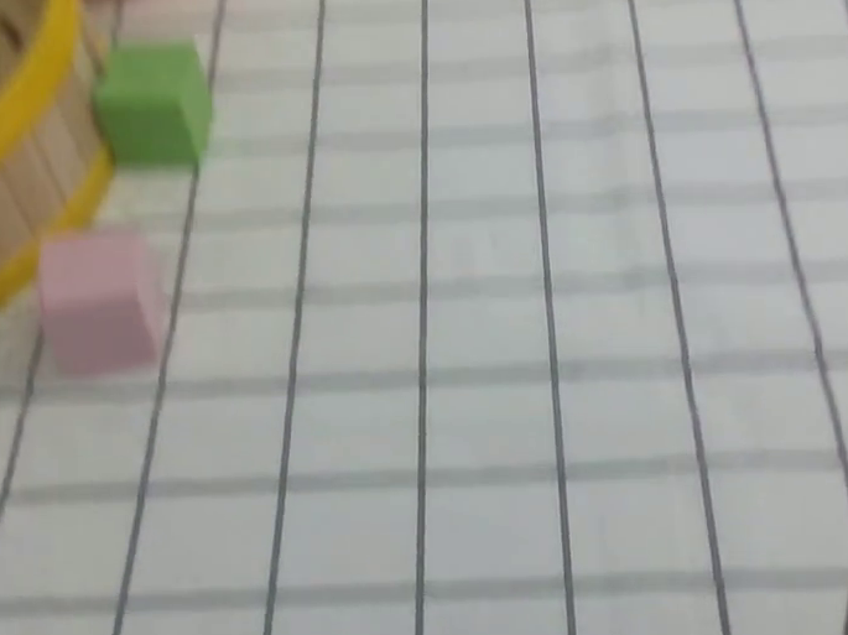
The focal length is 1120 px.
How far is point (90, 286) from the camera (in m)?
0.390
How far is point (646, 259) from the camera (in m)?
0.430
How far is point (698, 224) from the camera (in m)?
0.438
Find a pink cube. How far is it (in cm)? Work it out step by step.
Pixel: (102, 300)
Edge pixels: (86, 231), (114, 371)
Apparent size = √((114 - 86)² + (371 - 231)²) = 143 px
Real size ≈ 5.1 cm
Distance = focal length × real size / apparent size = 1120 × 5.1 / 143 = 39.9 cm
